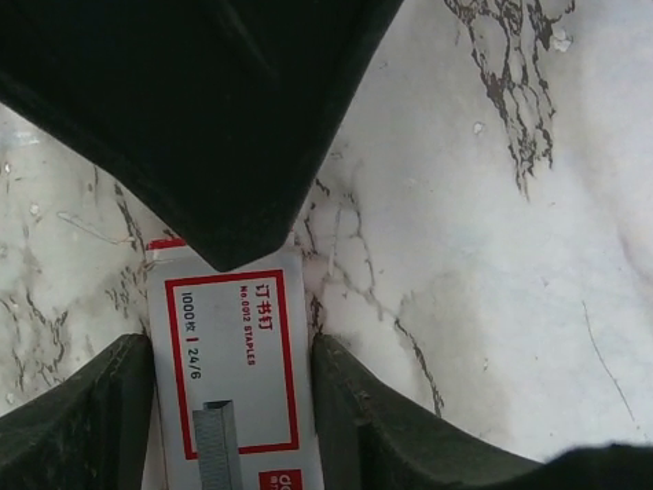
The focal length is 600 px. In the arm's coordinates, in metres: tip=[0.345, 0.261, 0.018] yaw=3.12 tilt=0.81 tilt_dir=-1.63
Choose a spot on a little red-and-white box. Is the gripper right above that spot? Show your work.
Little red-and-white box: pixel (234, 406)
Spot straight below the gripper: (229, 346)
Gap right in the picture: about 0.001 m
Gap up in the picture: about -0.012 m
Picture right, in the arm's axes = (cos(yaw), sin(yaw)) = (cos(3.12), sin(3.12)) = (-1.000, 0.022)
Picture up, in the arm's axes = (-sin(yaw), cos(yaw)) = (-0.022, -1.000)
Move = gap right * picture right + gap up * picture up = 0.001 * (-1.000, 0.022) + (-0.012) * (-0.022, -1.000) = (-0.001, 0.012) m
Goal = tip + move = (0.345, 0.261) + (-0.001, 0.012) = (0.344, 0.273) m
Distance to move = sqrt((-0.001)^2 + 0.012^2) = 0.012 m
Lined up (within 0.02 m)? 0.012 < 0.02, so yes
